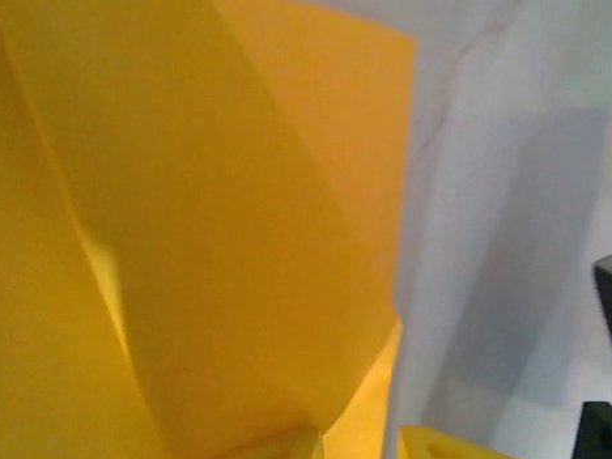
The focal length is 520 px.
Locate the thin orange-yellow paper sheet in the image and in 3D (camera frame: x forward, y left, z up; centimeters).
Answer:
(128, 208), at (6.9, 2.3, 0.3)

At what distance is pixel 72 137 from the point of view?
2.50 inches

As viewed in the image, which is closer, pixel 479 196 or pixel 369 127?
pixel 369 127

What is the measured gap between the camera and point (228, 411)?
84 millimetres

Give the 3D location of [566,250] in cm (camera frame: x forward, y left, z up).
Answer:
(20.8, -11.0, -0.9)

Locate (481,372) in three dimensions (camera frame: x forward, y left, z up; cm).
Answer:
(16.0, -5.7, -4.6)

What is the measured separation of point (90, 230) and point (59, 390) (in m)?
0.020

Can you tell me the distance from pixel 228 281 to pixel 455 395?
0.319ft

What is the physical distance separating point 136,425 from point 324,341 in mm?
38

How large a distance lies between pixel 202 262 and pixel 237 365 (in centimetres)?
1.9

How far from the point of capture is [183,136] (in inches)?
2.89

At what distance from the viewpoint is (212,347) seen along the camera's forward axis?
0.081 metres

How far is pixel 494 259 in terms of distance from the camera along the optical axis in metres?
0.156

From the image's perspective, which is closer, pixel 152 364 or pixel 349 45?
pixel 152 364

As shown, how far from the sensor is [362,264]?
106mm

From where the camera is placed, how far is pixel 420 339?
129 millimetres

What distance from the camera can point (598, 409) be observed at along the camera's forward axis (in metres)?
0.156

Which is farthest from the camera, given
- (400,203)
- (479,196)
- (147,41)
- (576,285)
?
(576,285)
